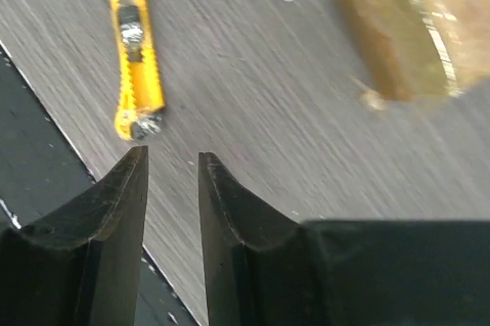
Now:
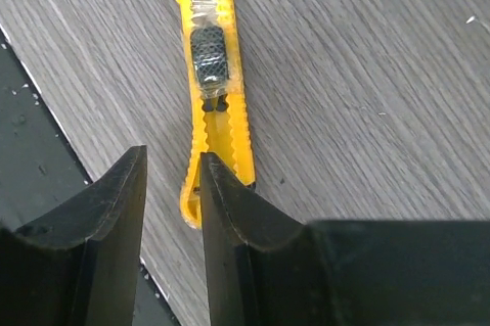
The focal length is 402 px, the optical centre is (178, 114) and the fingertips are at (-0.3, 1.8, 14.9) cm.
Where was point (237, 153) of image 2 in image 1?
[150, 87]
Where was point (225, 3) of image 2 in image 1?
out of view
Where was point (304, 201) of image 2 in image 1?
[197, 119]
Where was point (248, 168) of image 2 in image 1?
[157, 97]
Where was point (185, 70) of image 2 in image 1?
[114, 35]
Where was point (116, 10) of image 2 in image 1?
out of view
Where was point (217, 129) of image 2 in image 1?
[137, 73]
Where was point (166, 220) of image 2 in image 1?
[106, 140]
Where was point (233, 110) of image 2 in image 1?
[147, 59]
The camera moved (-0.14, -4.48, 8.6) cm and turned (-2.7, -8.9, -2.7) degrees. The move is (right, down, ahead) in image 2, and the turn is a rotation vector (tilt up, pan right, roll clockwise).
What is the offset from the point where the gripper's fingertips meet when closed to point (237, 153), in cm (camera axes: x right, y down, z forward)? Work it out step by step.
In image 1: (150, 87)
Lens distortion: small
With the camera's turn undone = (150, 87) rotated by (2.7, 8.9, 2.7) degrees = (214, 68)
Shift in y = 68 - 153 = -85 px
Pixels from centre = 68 - 114 = -46 px
Depth = (focal length × move down - pixels from centre × move ahead) / shift = (402 × (-4.48) - (-46) × 8.6) / (-85) = (-1800.96 - (-395.6)) / (-85) = -1405.36 / (-85) = 16.5 cm
Right of the camera = (x - centre x) × depth / focal length = (237 - 178) × 16.5 / 402 = 2.4 cm
Down from the camera = (y - centre y) × depth / focal length = (153 - 114) × 16.5 / 402 = 1.6 cm
From the fingertips = (right, down, depth) - fingertips = (2.4, 1.6, 16.5) - (-0.3, 1.8, 14.9) = (2.7, -0.2, 1.6) cm
Would the fingertips close on that exact spot? maybe
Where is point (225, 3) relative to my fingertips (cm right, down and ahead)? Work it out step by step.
In image 1: out of view, so can't triangulate
Depth by eye ≈ 16.6 cm
Right of the camera = (x - centre x) × depth / focal length = (225 - 178) × 16.6 / 402 = 1.9 cm
Down from the camera = (y - centre y) × depth / focal length = (3 - 114) × 16.6 / 402 = -4.6 cm
From the fingertips = (right, down, depth) - fingertips = (1.9, -4.6, 16.6) - (-0.3, 1.8, 14.9) = (2.2, -6.4, 1.7) cm
Would the fingertips close on that exact spot? no
